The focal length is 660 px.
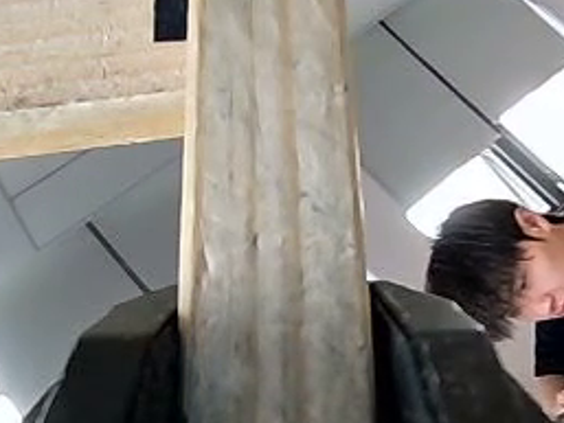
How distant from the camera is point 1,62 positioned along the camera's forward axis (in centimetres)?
12.0

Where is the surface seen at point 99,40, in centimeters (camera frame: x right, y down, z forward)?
(-3.2, -3.0, 11.8)

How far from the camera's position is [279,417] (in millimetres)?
71

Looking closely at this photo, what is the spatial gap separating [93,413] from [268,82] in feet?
0.16

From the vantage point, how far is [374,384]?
0.08m

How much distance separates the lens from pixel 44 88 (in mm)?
117

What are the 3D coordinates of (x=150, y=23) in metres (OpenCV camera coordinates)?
(-0.023, -0.033, 0.118)

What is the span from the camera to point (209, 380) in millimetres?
74

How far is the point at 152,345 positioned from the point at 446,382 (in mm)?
31

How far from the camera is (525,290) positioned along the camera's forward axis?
97.4 cm

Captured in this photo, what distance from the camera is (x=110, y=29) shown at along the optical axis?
0.388ft

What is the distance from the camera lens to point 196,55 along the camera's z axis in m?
0.09

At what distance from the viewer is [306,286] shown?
7.8cm

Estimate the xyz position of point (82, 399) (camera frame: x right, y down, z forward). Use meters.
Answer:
(-0.019, 0.018, 0.063)

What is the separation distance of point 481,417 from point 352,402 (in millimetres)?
16
